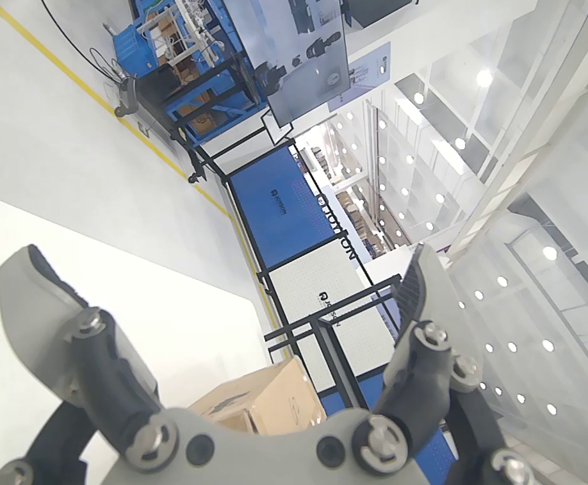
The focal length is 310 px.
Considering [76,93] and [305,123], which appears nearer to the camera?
[76,93]

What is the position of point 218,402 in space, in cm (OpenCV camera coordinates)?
(-10.1, 21.4, 40.4)

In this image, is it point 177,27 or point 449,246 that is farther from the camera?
point 449,246

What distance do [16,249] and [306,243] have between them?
322.9 cm

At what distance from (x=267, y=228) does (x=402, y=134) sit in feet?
10.161

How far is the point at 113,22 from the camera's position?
110.40 inches

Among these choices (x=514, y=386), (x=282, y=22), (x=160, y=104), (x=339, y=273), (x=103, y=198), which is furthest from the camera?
(x=514, y=386)

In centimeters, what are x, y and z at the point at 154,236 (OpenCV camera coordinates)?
(-88.3, -3.6, 187.8)

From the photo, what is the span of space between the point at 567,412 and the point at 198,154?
665.1 cm

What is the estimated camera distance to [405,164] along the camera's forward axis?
5.556 m

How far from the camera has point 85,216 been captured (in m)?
1.355

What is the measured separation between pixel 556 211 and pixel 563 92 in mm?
1694

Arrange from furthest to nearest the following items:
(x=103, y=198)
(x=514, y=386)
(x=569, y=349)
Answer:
(x=514, y=386) > (x=569, y=349) > (x=103, y=198)

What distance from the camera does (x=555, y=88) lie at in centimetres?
336.7

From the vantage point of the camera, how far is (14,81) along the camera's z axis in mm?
1250

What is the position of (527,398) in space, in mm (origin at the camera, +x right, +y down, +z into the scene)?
(4217, 2805, 5674)

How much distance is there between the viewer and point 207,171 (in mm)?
3623

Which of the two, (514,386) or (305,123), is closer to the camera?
(305,123)

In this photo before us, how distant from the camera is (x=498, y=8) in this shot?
3268mm

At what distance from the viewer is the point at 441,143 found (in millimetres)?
4860

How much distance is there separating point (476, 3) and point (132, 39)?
3.485 m

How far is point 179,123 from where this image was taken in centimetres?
270.5

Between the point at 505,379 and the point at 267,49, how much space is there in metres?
7.101
